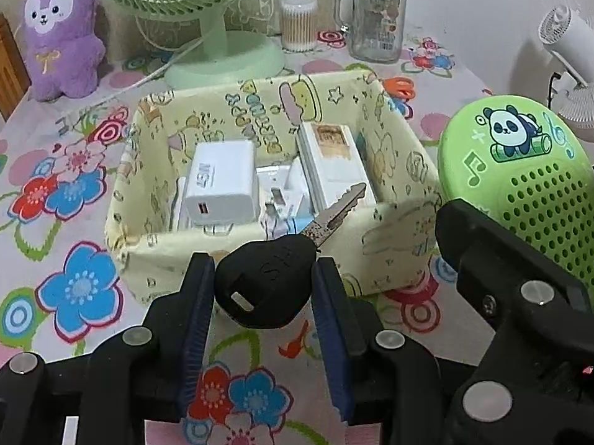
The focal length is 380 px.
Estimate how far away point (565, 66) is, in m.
0.542
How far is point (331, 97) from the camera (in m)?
0.315
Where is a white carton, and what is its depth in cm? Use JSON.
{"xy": [333, 162], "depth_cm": 29.3}
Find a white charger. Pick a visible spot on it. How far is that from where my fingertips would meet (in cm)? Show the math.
Where the fingertips would meet: pixel (258, 266), depth ≈ 13.1 cm
White charger: pixel (221, 185), depth ≈ 25.1 cm
Forward = object depth - fingertip depth = 25.1 - 13.1 = 12.0 cm
Right of the fingertips ≈ -2.4 cm
Down from the fingertips ≈ -2.3 cm
Total distance = √(forward² + right² + down²) = √(12.0² + (-2.4)² + (-2.3)²) = 12.5 cm
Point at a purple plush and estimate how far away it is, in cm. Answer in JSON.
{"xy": [63, 25], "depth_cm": 46.7}
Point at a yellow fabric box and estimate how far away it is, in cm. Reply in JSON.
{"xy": [156, 249], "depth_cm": 18.8}
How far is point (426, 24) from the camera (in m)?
0.634
